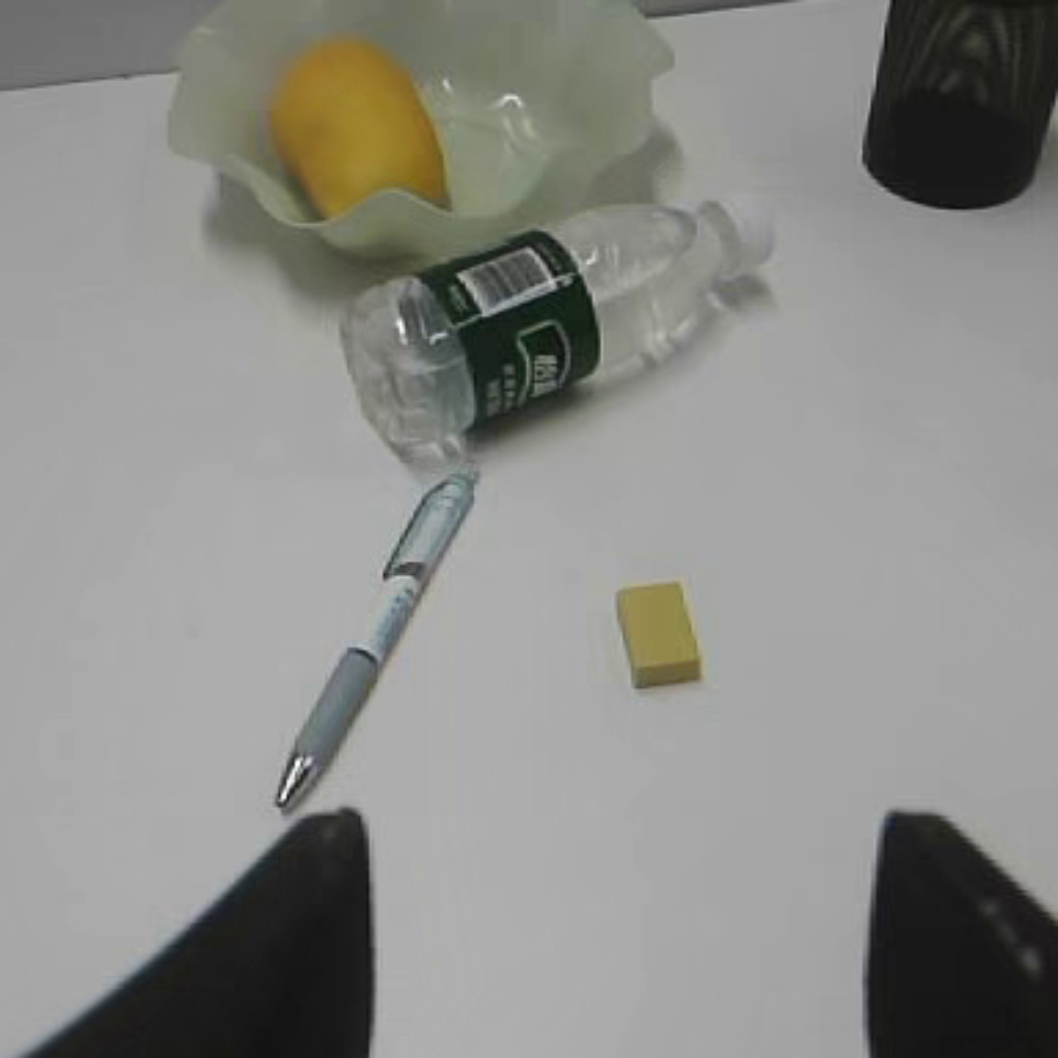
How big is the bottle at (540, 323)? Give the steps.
Physical size ≈ 17.5 cm
Edge pixels: (357, 388), (773, 241)
Apparent size = √((773 - 357)² + (388 - 241)²) = 441 px
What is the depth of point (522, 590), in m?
0.45
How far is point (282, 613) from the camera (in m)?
0.45
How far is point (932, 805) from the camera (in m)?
0.40
